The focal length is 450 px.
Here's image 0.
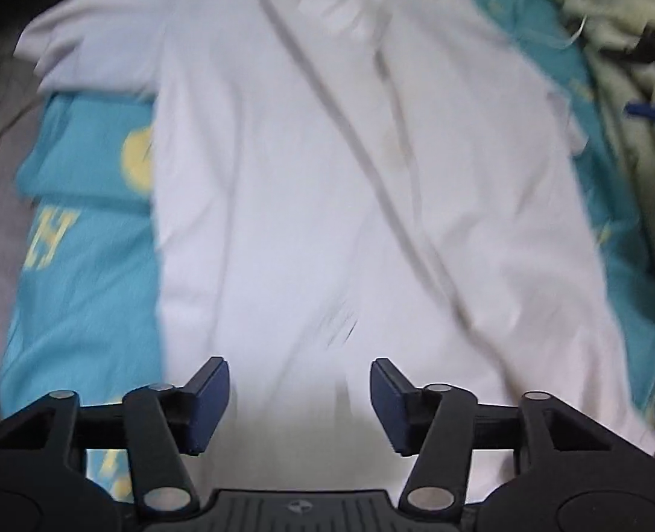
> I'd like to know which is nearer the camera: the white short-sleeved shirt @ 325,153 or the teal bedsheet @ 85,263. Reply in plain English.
The teal bedsheet is closest.
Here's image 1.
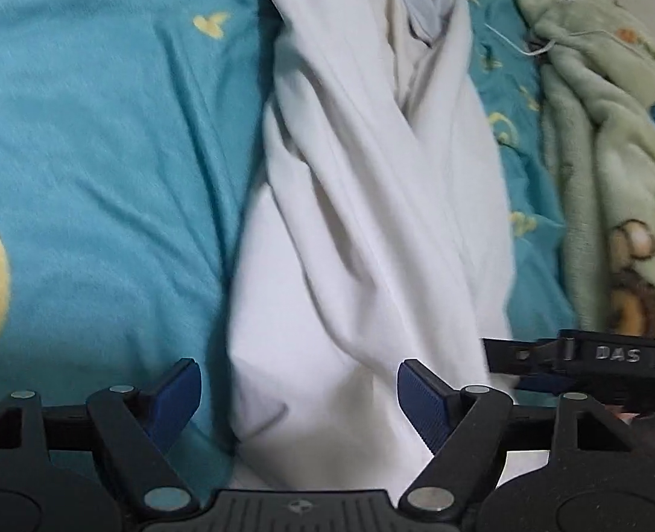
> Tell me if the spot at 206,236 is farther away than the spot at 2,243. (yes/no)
Yes.
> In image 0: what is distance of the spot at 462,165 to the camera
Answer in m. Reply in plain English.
0.378 meters from the camera.
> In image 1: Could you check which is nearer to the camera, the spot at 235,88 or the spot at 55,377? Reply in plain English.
The spot at 55,377 is closer to the camera.
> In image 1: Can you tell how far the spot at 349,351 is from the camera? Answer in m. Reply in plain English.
The depth is 0.188 meters.
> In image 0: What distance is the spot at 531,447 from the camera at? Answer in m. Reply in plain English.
I'd say 0.073 meters.
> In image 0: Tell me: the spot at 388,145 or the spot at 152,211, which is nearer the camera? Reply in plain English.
The spot at 152,211 is closer to the camera.
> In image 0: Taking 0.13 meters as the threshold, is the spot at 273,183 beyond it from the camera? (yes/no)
Yes.
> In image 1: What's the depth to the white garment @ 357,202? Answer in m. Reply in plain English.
Close to 0.200 meters.
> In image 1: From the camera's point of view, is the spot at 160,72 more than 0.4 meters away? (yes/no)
No.
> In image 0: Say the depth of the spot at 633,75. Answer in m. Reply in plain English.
That's 0.475 meters.
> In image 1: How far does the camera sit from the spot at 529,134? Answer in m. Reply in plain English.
Maybe 0.559 meters.
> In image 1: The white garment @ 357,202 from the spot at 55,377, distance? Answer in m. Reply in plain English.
Somewhere around 0.145 meters.
